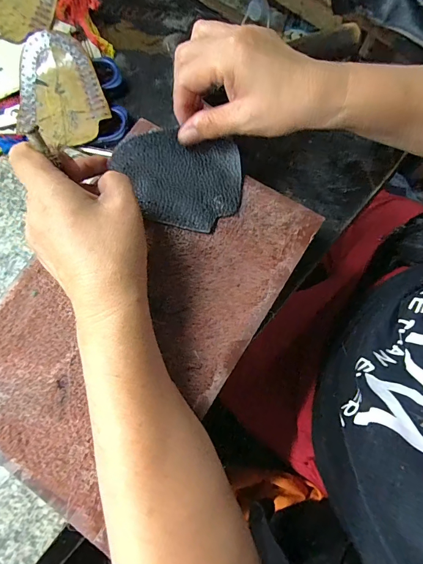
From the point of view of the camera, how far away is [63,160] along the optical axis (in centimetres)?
22.2

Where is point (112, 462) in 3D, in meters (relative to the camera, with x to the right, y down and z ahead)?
(-0.055, 0.100, 0.191)

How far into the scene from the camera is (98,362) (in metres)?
0.198

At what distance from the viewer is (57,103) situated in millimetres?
336

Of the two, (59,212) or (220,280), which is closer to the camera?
(59,212)

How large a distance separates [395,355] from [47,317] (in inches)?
10.79

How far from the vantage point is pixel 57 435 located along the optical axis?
24.2cm

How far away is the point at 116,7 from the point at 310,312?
17.57 inches

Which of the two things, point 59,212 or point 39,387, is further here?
point 39,387

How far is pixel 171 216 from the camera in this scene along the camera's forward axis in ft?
0.901

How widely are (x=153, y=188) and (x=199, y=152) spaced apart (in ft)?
0.158

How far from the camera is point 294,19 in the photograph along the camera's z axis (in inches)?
36.57

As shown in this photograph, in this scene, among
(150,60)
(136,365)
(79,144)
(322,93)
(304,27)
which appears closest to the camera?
(136,365)

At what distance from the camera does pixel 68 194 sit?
0.203m

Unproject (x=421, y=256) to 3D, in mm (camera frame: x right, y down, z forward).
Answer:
(228, -28, 372)

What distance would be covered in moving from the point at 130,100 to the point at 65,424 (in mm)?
313

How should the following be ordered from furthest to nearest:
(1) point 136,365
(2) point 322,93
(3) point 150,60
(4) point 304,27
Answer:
(4) point 304,27
(3) point 150,60
(2) point 322,93
(1) point 136,365

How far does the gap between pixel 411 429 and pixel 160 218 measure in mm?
223

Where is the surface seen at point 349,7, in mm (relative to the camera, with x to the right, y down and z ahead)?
(225, -446, 558)

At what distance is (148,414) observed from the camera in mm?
192

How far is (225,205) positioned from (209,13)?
0.250 metres

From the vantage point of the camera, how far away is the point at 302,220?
27.2 cm

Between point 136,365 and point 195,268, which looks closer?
point 136,365
